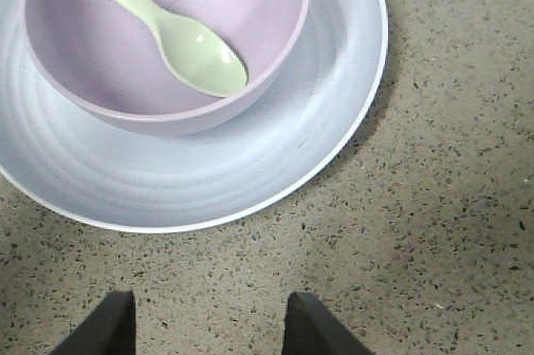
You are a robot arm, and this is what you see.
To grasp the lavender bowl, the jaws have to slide left.
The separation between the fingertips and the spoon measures 19 centimetres.
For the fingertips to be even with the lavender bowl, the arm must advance 18 centimetres.
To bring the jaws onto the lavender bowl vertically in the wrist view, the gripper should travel 4 centimetres up.
